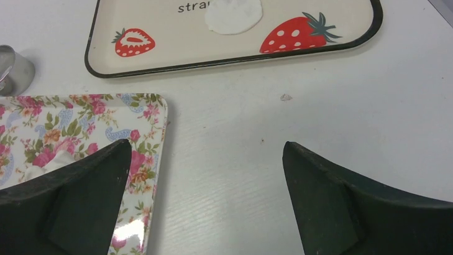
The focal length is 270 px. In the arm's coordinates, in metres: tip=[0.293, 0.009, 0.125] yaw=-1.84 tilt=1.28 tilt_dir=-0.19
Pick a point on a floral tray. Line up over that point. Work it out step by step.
Floral tray: at (20, 129)
Where the gripper would land: (240, 181)
Error right in the image ≈ -0.294 m
Error up in the image ≈ 0.079 m
Image right, in the arm's axes = (cos(yaw), sin(yaw)) = (cos(-1.84), sin(-1.84)) = (-0.266, -0.964)
Image up, in the arm's axes = (-sin(yaw), cos(yaw)) = (0.964, -0.266)
Move = error right × image right + error up × image up = -0.294 × (-0.266, -0.964) + 0.079 × (0.964, -0.266) = (0.154, 0.262) m
Goal = tip + move = (0.293, 0.009) + (0.154, 0.262) = (0.447, 0.271) m
Length of the move = √(0.154² + 0.262²) = 0.304 m
Lined up already (within 0.02 m)? 0.304 ≥ 0.02, so no
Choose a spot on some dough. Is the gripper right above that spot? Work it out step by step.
Dough: at (234, 10)
Where the gripper would land: (240, 181)
Error right in the image ≈ 0.002 m
Error up in the image ≈ 0.210 m
Image right, in the arm's axes = (cos(yaw), sin(yaw)) = (cos(-1.84), sin(-1.84)) = (-0.266, -0.964)
Image up, in the arm's axes = (-sin(yaw), cos(yaw)) = (0.964, -0.266)
Move = error right × image right + error up × image up = 0.002 × (-0.266, -0.964) + 0.210 × (0.964, -0.266) = (0.202, -0.058) m
Goal = tip + move = (0.293, 0.009) + (0.202, -0.058) = (0.495, -0.049) m
Length of the move = √(0.202² + (-0.058)²) = 0.210 m
Lined up (within 0.02 m)? 0.210 ≥ 0.02, so no
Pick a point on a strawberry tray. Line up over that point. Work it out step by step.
Strawberry tray: at (152, 37)
Where the gripper would land: (240, 181)
Error right in the image ≈ -0.109 m
Error up in the image ≈ 0.191 m
Image right, in the arm's axes = (cos(yaw), sin(yaw)) = (cos(-1.84), sin(-1.84)) = (-0.266, -0.964)
Image up, in the arm's axes = (-sin(yaw), cos(yaw)) = (0.964, -0.266)
Move = error right × image right + error up × image up = -0.109 × (-0.266, -0.964) + 0.191 × (0.964, -0.266) = (0.213, 0.054) m
Goal = tip + move = (0.293, 0.009) + (0.213, 0.054) = (0.506, 0.063) m
Length of the move = √(0.213² + 0.054²) = 0.220 m
Lined up already (within 0.02 m)? 0.220 ≥ 0.02, so no
